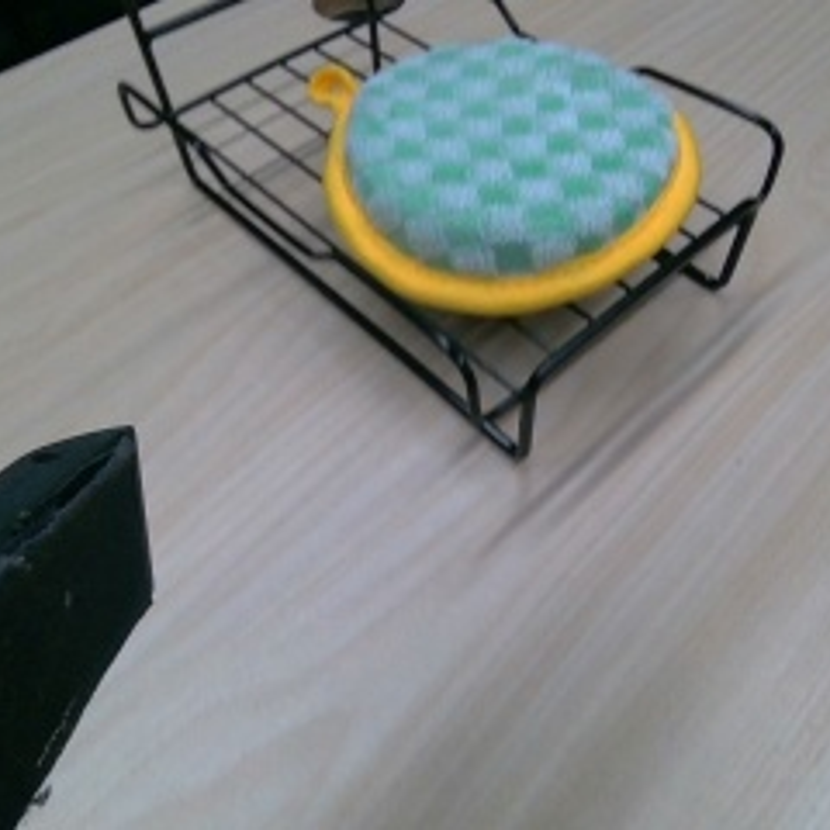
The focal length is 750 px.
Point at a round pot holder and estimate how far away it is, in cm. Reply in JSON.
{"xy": [510, 153], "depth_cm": 22.5}
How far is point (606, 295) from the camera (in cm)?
27.6
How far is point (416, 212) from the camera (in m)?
0.215
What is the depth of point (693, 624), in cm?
20.7
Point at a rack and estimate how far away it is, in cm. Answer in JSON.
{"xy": [250, 129], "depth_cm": 34.3}
